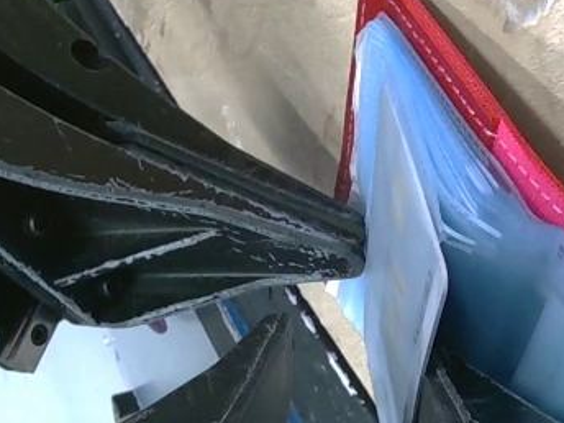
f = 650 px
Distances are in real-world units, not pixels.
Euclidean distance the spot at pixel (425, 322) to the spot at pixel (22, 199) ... 102mm
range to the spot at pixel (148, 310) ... 184mm
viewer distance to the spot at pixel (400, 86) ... 131mm
